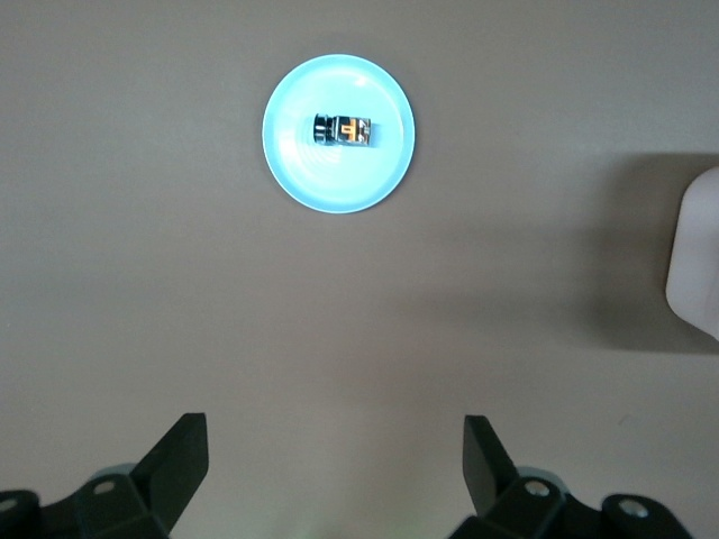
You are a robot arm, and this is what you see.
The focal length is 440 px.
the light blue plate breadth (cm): 18.2
